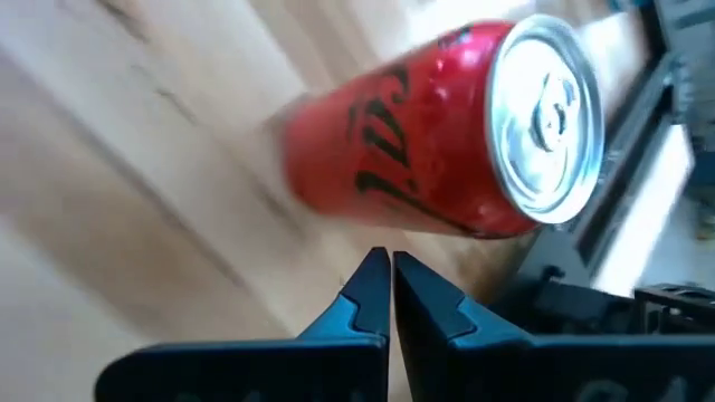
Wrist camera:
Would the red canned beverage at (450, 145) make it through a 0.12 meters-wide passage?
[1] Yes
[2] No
1

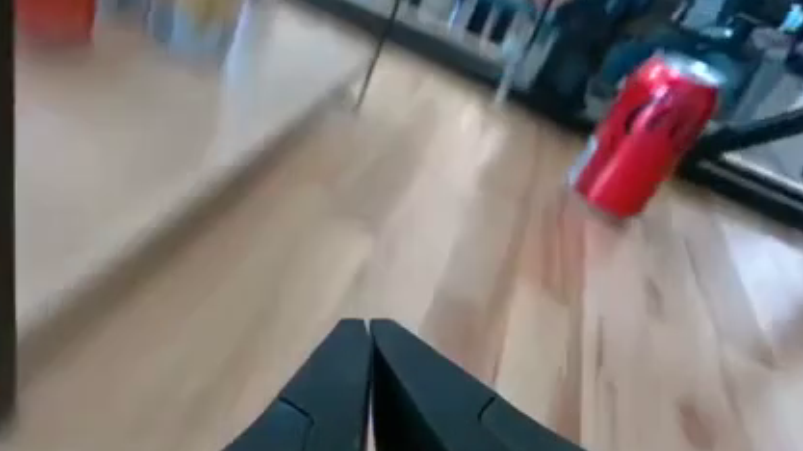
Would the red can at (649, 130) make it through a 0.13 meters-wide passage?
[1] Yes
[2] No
1

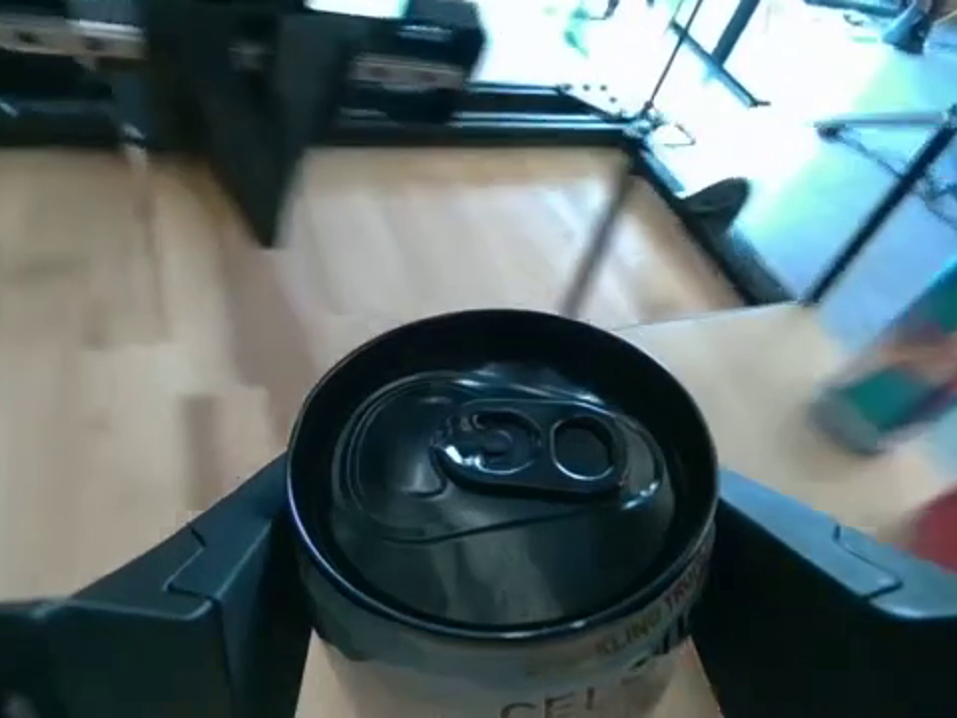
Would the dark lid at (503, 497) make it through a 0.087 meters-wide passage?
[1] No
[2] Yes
2

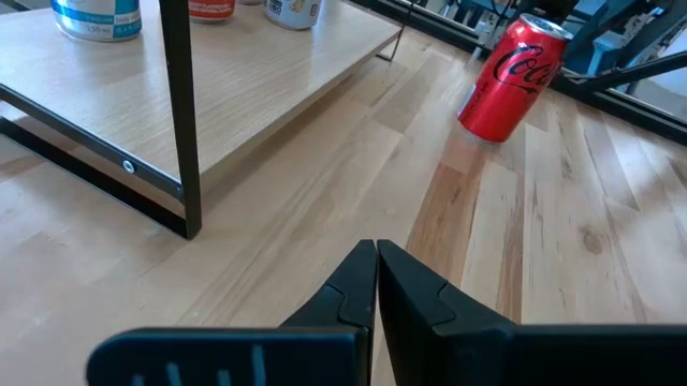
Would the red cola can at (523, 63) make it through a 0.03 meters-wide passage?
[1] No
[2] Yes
1

